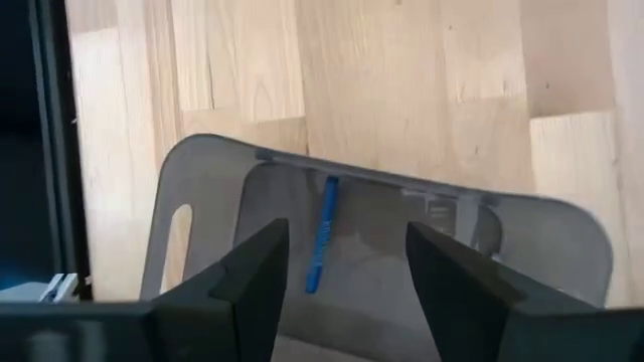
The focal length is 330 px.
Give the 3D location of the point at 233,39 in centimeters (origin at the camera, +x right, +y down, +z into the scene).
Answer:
(-6.1, -9.9, 23.1)

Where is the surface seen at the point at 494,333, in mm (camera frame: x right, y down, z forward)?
(34, 30, 63)

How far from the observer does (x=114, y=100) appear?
0.818 feet

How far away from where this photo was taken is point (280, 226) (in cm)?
9.7

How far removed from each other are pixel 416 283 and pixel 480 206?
4.97 inches

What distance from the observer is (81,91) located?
0.835 ft

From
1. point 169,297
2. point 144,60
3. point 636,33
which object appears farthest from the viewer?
point 144,60

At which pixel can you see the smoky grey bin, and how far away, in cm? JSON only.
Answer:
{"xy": [564, 250], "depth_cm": 13.9}

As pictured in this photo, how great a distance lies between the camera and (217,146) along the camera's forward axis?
0.162 metres

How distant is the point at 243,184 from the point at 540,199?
175 mm

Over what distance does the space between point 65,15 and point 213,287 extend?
307mm

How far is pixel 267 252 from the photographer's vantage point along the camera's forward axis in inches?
3.06

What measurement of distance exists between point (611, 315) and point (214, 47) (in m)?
0.250

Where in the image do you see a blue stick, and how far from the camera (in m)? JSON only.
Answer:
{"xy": [322, 246], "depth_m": 0.220}

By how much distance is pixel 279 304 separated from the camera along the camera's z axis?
0.291 ft

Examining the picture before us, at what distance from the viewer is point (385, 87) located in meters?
0.212

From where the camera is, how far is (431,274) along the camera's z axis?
0.291 feet

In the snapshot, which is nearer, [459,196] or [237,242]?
[459,196]

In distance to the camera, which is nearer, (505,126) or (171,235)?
(505,126)
